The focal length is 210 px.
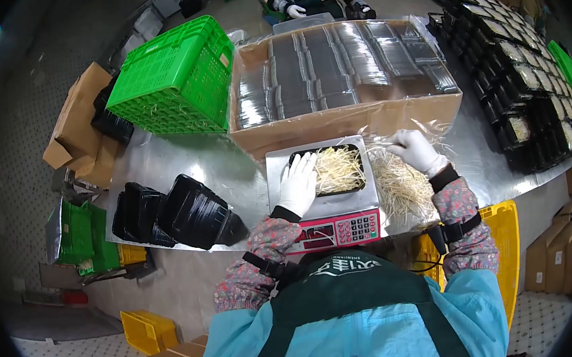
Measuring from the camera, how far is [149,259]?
1.534 meters

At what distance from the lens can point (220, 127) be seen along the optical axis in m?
0.784

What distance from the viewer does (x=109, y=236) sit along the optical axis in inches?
33.75

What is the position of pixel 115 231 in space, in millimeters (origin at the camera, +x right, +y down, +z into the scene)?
(-687, 219, 615)

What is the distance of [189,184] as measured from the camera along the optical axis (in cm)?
61.0

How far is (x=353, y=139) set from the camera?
57.5 cm

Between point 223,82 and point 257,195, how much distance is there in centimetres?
46.0

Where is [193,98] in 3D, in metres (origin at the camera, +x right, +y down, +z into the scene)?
(-0.303, -0.261, 0.605)

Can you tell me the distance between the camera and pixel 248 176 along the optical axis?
0.753 m

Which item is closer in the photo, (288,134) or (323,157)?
(323,157)

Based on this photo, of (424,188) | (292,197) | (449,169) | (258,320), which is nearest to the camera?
(258,320)

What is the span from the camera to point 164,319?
136.8cm

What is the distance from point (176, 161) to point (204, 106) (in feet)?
1.111

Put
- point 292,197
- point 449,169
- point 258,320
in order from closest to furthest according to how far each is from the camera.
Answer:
point 258,320 → point 449,169 → point 292,197

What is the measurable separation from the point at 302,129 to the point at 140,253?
176.3 cm

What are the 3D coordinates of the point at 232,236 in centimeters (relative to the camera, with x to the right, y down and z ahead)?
(-18.8, 20.4, 69.9)

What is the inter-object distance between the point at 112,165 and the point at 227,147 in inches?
36.70

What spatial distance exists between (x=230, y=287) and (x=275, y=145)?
0.458m

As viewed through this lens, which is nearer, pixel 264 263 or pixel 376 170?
pixel 264 263

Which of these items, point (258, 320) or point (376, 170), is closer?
point (258, 320)

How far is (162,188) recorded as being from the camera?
824mm

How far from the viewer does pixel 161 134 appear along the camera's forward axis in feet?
3.099

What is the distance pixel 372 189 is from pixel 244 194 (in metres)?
0.431
